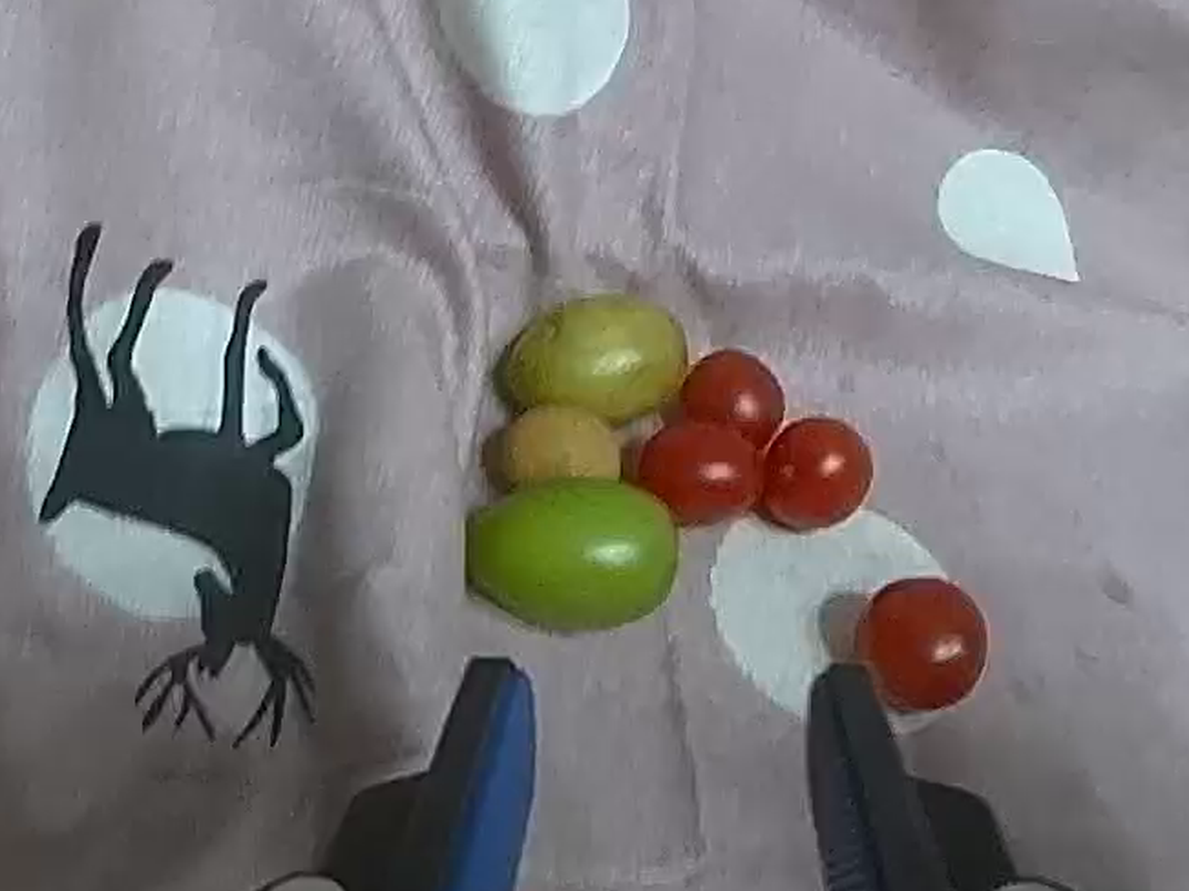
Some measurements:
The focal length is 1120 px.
[request] Does the single red cherry tomato at (923, 643) fall inside the right half of the frame?
[A] no
[B] yes
[reply] [B]
[request] If a robot that mixes up left and right were told to grab the one on the right in this view, which of the small tan round fruit at (554, 450) or the single red cherry tomato at (923, 643) would it grab?
[A] the small tan round fruit
[B] the single red cherry tomato
[reply] [A]
